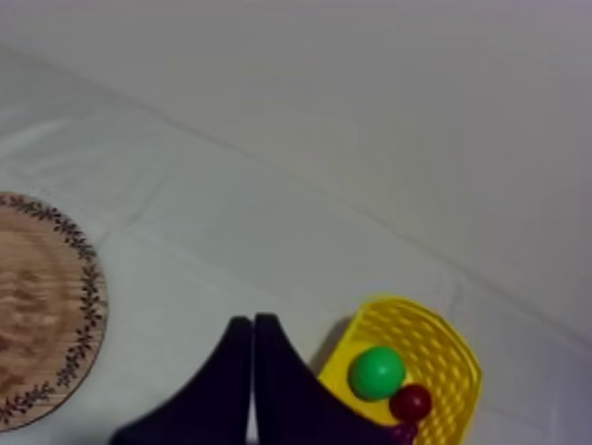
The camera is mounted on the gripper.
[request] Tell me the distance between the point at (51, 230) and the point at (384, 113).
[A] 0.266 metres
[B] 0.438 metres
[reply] [B]
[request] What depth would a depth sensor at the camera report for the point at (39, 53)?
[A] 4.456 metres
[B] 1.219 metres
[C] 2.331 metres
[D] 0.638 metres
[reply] [D]
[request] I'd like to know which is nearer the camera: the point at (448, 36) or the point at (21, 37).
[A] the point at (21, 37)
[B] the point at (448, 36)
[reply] [B]
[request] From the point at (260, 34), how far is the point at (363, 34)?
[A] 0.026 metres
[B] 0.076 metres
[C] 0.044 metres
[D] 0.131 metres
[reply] [D]
